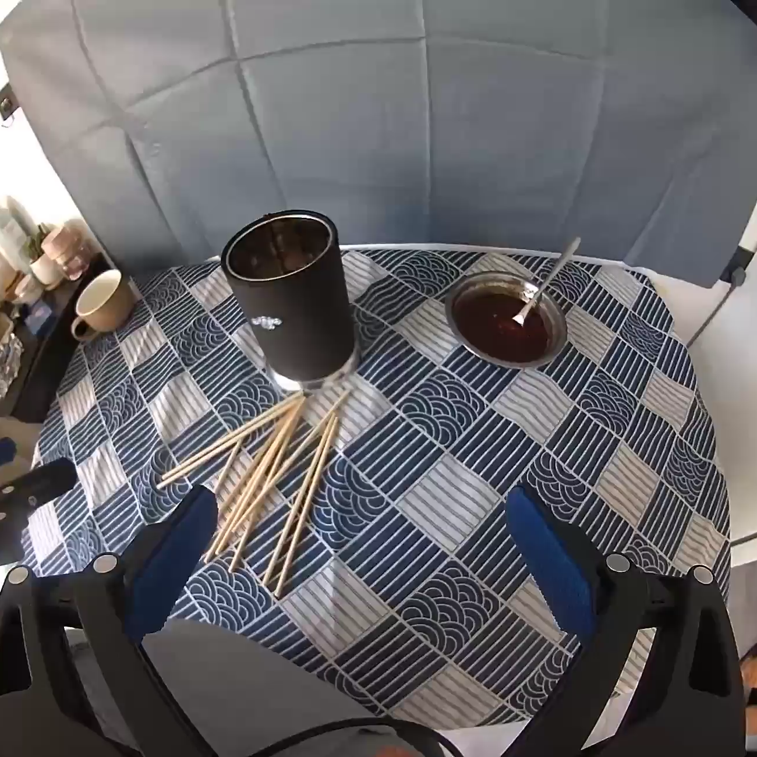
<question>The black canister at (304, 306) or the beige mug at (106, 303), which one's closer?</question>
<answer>The black canister is nearer the lens.</answer>
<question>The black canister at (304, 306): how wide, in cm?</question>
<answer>Close to 9.5 cm.</answer>
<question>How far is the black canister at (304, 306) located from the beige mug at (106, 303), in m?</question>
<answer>That's roughly 0.377 m.</answer>
